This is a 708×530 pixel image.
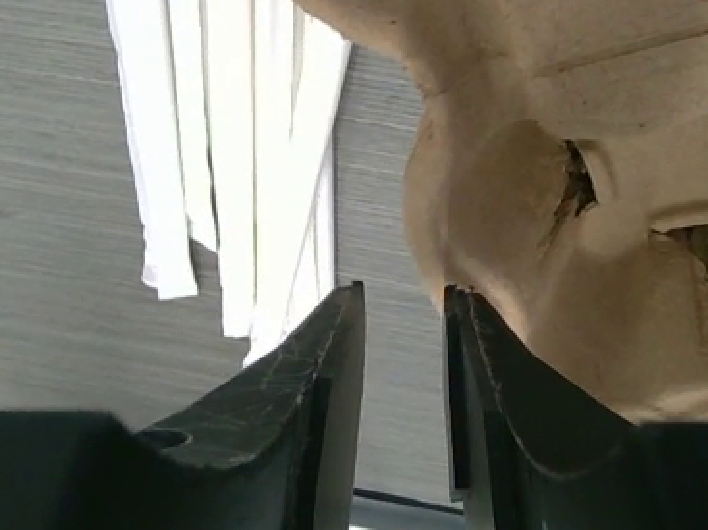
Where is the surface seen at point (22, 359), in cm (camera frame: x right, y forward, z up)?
(-15.7, 37.7, -4.4)

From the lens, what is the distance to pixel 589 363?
180 millimetres

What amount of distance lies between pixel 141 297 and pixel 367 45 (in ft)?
0.731

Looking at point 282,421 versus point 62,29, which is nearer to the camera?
point 282,421

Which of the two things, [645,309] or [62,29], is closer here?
[645,309]

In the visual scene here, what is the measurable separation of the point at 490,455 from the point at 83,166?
9.07 inches

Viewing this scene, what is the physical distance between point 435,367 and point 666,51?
0.689ft

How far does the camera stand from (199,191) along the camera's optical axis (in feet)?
0.863

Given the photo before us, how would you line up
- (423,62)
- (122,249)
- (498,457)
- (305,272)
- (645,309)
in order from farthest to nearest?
1. (122,249)
2. (305,272)
3. (645,309)
4. (423,62)
5. (498,457)

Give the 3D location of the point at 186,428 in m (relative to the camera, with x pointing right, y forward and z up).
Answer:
(-0.017, 0.079, -0.016)

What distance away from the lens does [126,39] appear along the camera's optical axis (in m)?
0.228

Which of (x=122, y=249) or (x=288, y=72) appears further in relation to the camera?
(x=122, y=249)

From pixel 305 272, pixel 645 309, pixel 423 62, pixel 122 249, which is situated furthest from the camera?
pixel 122 249

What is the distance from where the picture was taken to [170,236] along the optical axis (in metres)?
0.285

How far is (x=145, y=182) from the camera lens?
0.881 feet

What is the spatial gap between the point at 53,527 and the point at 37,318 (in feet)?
1.113

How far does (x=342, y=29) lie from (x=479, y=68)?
0.94 inches

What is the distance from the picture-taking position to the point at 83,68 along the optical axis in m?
0.243

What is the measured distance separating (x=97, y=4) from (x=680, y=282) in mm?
181

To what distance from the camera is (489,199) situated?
0.154 m

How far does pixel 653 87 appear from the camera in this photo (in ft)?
0.383

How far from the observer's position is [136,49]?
0.753 ft

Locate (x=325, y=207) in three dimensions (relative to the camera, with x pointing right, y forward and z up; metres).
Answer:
(-0.009, 0.254, 0.020)
